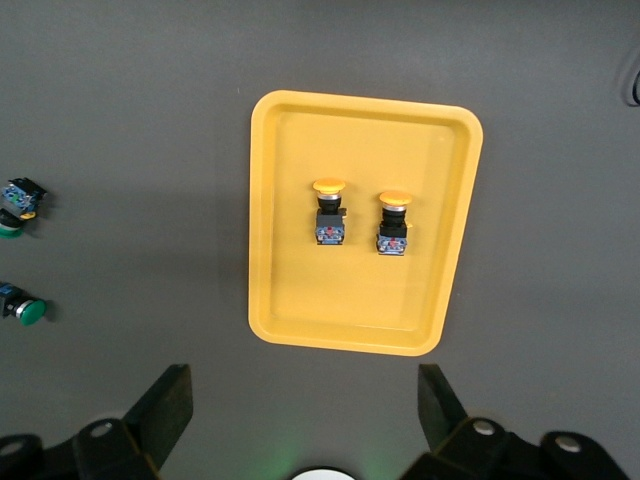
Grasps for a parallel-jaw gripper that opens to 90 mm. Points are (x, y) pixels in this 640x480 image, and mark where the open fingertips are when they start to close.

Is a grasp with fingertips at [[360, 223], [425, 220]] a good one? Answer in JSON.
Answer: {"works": true}

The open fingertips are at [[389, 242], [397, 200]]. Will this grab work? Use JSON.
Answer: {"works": false, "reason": "too_narrow"}

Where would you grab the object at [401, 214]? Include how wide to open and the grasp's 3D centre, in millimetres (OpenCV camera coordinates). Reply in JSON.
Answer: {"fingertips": [[371, 220], [415, 222]], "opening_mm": 56, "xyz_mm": [90, -25, 497]}

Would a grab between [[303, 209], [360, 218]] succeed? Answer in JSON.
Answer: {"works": true}

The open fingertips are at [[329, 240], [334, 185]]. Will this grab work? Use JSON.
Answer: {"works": false, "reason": "finger_hits_object"}

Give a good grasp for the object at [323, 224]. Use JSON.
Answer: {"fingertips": [[310, 209], [355, 209]]}

